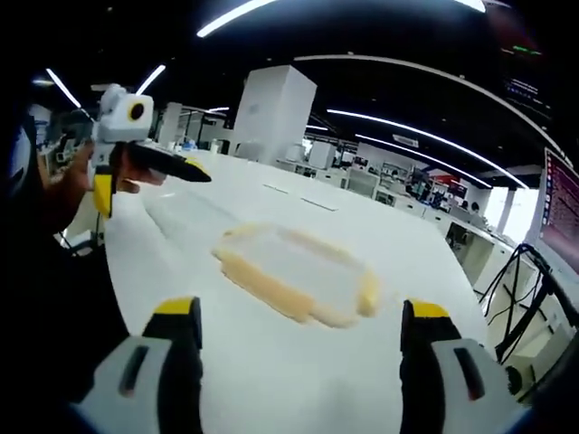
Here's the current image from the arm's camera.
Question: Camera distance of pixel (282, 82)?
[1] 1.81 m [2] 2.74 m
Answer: 2

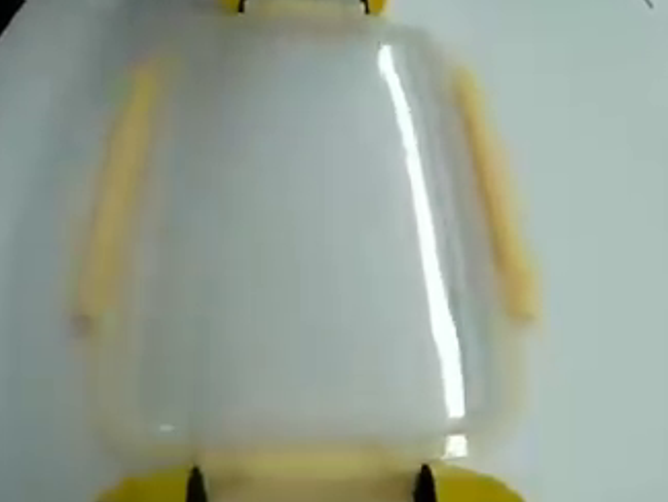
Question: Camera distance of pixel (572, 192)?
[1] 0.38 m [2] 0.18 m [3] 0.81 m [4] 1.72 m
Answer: 2

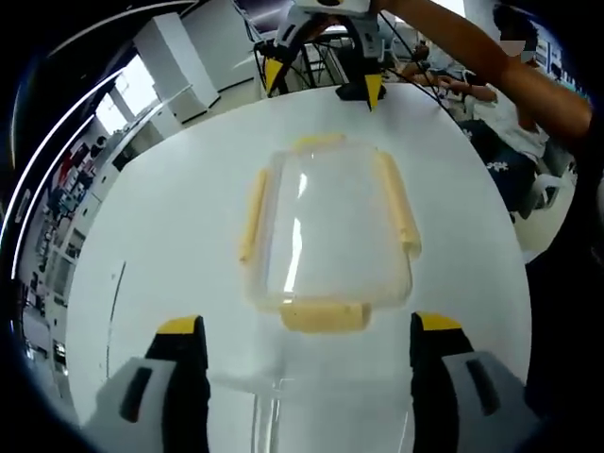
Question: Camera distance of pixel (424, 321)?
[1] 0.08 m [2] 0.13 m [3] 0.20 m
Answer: 1

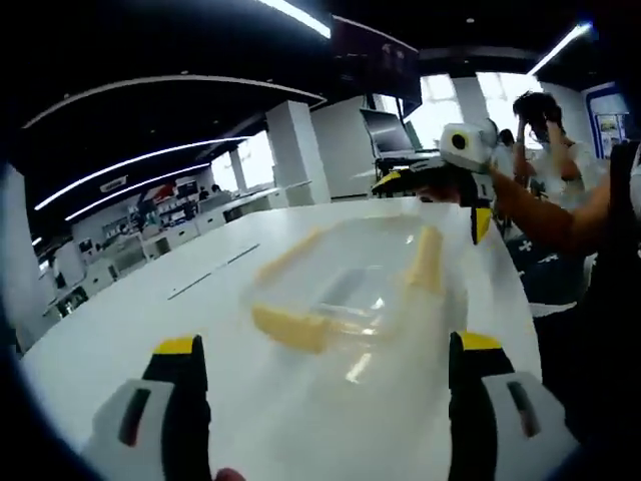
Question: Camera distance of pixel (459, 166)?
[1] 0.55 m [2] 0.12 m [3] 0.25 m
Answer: 3

